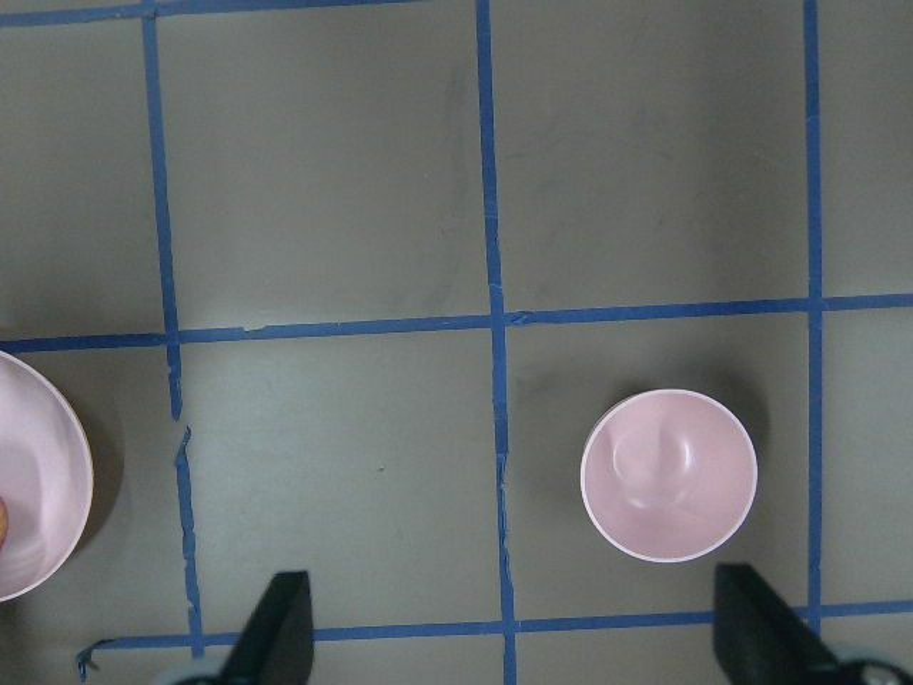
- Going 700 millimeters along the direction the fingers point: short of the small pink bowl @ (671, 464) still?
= No
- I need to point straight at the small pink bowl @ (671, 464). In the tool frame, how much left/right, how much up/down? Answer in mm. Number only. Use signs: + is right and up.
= [145, -68]
